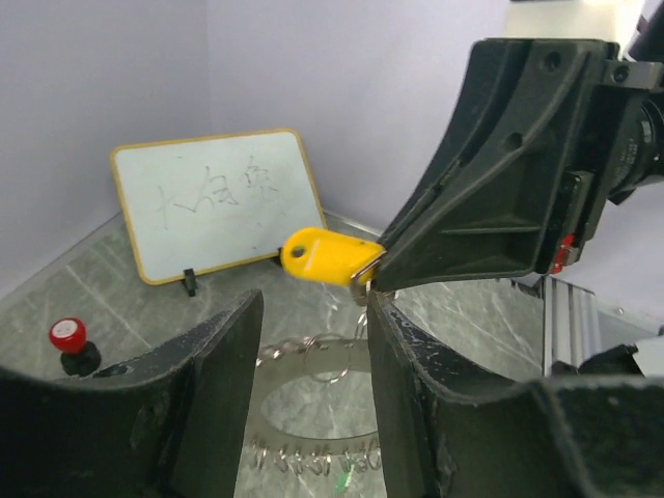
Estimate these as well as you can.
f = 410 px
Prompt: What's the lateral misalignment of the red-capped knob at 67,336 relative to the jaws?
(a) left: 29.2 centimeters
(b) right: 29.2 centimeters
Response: (a)

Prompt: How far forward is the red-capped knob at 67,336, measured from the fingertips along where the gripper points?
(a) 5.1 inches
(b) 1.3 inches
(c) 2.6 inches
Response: (a)

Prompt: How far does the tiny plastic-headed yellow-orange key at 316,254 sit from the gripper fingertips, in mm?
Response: 22 millimeters

